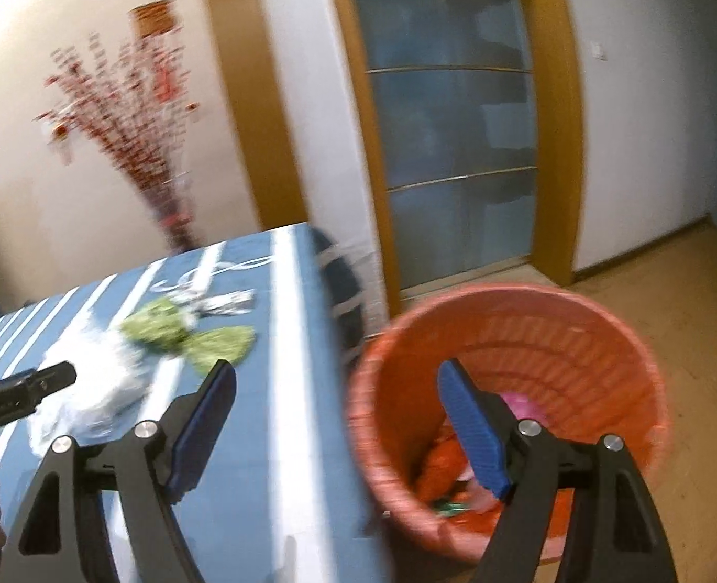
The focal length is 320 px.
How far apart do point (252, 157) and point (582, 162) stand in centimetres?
134.0

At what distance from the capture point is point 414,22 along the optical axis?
37.15 inches

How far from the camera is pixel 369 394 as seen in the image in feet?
0.794

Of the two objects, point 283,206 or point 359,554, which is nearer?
point 359,554

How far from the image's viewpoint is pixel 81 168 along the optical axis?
0.706m

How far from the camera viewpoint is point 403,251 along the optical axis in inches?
58.08

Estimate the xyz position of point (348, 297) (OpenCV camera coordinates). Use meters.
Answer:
(-0.023, 0.014, 0.696)

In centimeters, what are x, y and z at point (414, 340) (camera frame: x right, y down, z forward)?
(5.4, 4.7, 30.7)

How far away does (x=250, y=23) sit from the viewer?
626mm

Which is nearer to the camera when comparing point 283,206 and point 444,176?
point 283,206

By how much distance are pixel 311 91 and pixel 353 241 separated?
19.96 inches

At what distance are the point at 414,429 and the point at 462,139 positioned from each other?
4.223 feet

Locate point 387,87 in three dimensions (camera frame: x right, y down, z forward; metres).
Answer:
(0.128, -0.804, 1.083)

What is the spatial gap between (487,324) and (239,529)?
31.2 centimetres

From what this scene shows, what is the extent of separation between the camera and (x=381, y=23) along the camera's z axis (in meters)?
0.931

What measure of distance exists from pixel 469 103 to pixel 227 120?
3.299ft

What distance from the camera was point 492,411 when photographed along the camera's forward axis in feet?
0.267

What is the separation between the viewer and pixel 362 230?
105.4 centimetres

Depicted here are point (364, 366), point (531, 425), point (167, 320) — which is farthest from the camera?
point (167, 320)

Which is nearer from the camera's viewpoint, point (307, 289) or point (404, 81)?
point (307, 289)

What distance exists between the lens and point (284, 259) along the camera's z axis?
450mm

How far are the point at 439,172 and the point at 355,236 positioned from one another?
0.558 m

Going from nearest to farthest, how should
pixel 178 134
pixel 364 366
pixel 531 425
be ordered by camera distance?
pixel 531 425 → pixel 364 366 → pixel 178 134
